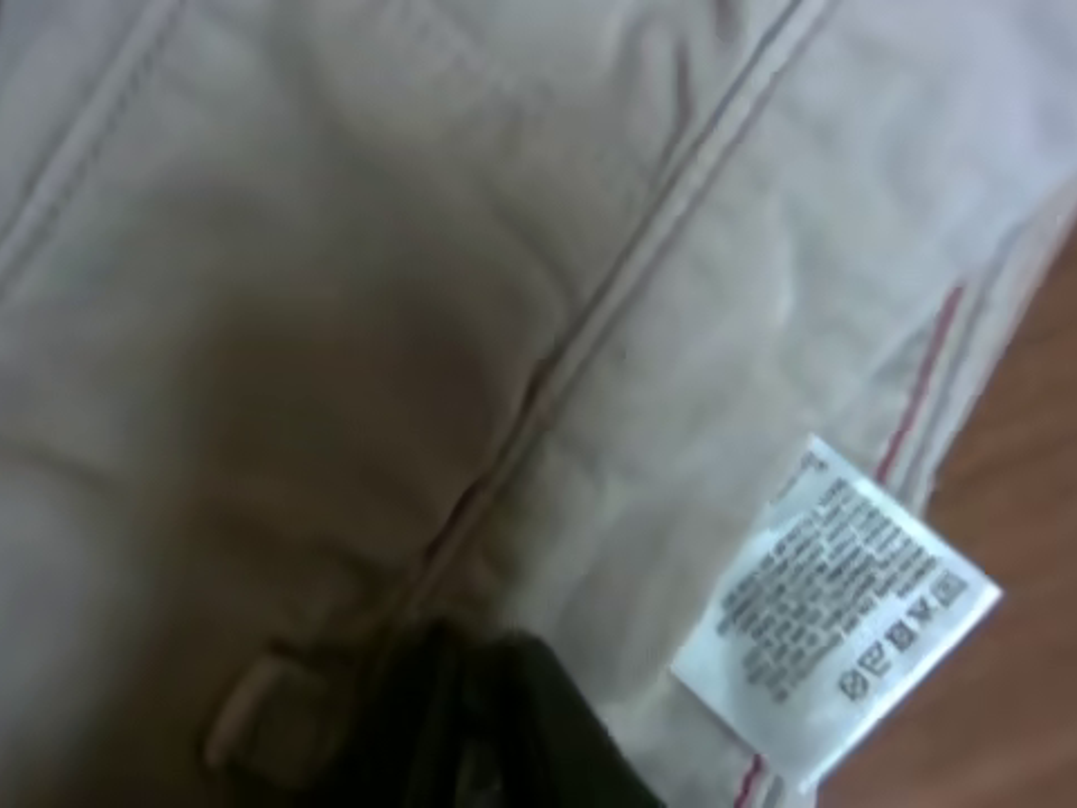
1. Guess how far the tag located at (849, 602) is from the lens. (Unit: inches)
4.5 inches.
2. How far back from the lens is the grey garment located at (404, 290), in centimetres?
10.3 centimetres.
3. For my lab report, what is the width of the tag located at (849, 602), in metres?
0.044 metres.
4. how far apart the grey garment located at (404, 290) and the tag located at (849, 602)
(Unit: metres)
0.084 metres.
